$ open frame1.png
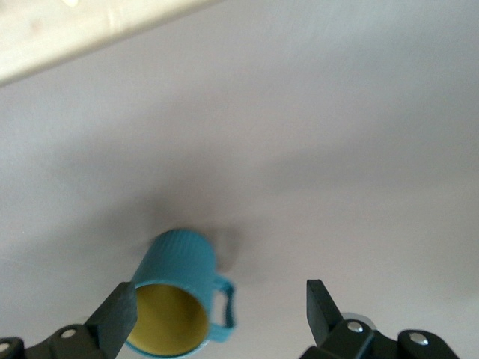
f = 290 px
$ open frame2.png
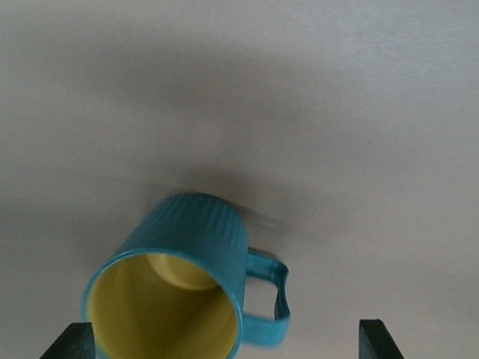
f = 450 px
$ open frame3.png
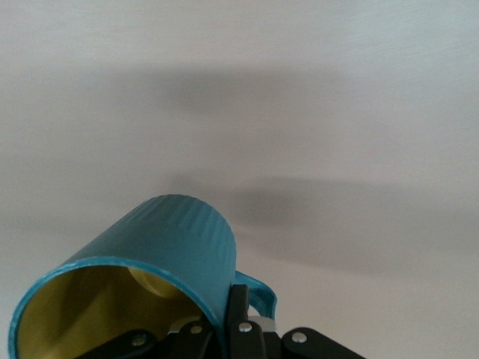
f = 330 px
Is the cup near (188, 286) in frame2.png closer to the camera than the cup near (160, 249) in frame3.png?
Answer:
no
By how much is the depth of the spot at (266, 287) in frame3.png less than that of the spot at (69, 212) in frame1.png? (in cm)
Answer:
12.2 cm
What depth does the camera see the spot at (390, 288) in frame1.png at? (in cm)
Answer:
35.2 cm
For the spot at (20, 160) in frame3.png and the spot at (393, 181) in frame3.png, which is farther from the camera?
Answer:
the spot at (20, 160) in frame3.png
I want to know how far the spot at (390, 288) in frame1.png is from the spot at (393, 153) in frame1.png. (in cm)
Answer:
17.1 cm
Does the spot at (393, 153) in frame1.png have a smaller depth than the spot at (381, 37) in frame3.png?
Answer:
no
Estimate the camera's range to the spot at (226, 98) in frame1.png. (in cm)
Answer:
28.6 cm
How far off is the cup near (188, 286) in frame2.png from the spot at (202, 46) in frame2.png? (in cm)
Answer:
16.8 cm
